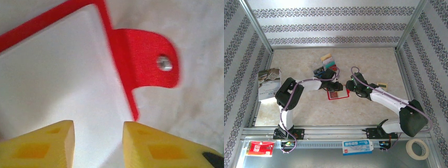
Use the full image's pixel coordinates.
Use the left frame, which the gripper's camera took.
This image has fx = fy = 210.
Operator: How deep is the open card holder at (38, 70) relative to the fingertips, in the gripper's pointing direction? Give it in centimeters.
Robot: 1.8 cm
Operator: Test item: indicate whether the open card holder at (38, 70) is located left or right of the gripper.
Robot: left
